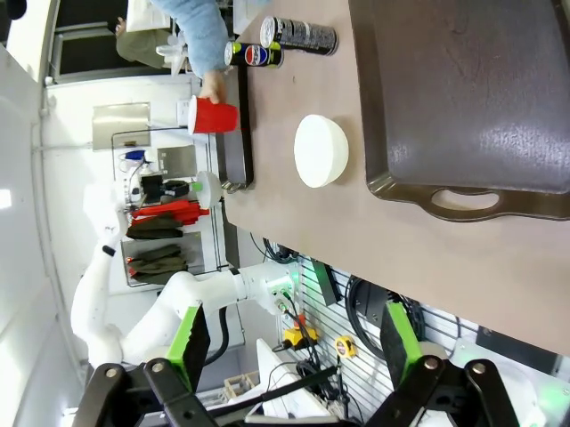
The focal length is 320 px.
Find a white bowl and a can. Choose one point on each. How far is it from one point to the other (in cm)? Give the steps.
White bowl: at (321, 142), depth ~ 46.2 cm
Can: at (294, 35), depth ~ 42.3 cm
Gap in the image plane ~ 16.5 cm
Depth gap = 46.2 - 42.3 = 3.9 cm
Straight-line distance = sqrt(gap in the image plane**2 + depth gap**2) = sqrt(16.5**2 + 3.9**2) = 17.0 cm
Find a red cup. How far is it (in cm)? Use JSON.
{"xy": [208, 117], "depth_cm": 83.7}
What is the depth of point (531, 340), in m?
0.242
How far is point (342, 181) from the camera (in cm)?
51.0
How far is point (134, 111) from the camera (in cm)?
358.9
